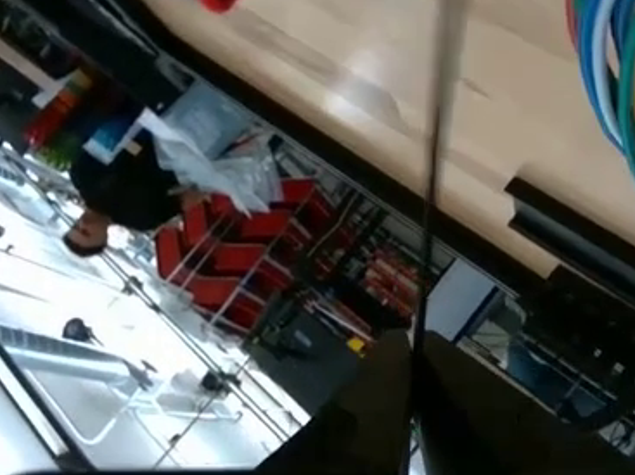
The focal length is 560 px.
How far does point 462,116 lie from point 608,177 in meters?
0.075

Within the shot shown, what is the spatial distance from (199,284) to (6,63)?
2.325 m

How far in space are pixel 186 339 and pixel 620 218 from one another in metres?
4.826

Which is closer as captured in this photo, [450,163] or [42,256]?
[450,163]

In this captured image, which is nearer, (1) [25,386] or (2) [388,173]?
(2) [388,173]

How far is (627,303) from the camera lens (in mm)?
300

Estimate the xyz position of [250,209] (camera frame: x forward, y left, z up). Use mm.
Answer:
(2124, 247, 101)

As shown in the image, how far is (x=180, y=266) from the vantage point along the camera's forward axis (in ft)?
14.286

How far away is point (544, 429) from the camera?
0.063 metres

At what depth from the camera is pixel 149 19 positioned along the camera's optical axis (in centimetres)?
56.1

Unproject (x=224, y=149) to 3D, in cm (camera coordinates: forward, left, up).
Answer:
(198.7, 32.0, 30.4)

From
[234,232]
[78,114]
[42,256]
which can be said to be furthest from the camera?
[42,256]

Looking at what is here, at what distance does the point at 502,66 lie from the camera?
0.203 metres

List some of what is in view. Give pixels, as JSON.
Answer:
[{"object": "ziptie", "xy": [428, 237]}]

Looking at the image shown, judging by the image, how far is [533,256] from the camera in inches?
14.20

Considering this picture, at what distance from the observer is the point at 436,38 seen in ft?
0.724

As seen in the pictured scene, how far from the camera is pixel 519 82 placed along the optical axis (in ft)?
0.668
